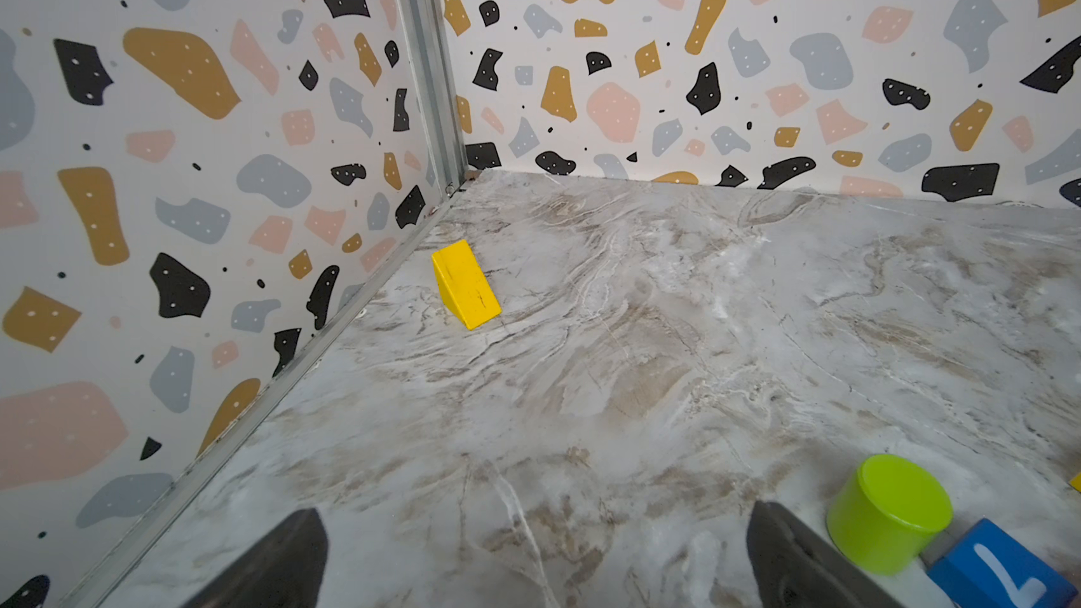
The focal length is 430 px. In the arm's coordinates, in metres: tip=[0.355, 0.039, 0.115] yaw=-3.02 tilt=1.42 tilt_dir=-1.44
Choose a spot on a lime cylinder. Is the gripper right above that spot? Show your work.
Lime cylinder: at (892, 511)
Spot straight below the gripper: below the image
Gap right in the image ≈ 0.127 m
Gap up in the image ≈ 0.037 m
Image right, in the arm's axes = (cos(yaw), sin(yaw)) = (cos(-3.02), sin(-3.02)) = (-0.993, -0.121)
Image up, in the arm's axes = (-sin(yaw), cos(yaw)) = (0.121, -0.993)
Move = gap right × image right + gap up × image up = 0.127 × (-0.993, -0.121) + 0.037 × (0.121, -0.993) = (-0.122, -0.052) m
Goal = tip + move = (0.355, 0.039) + (-0.122, -0.052) = (0.233, -0.013) m
Length of the move = √((-0.122)² + (-0.052)²) = 0.133 m
Lined up (within 0.02 m)? 0.133 ≥ 0.02, so no
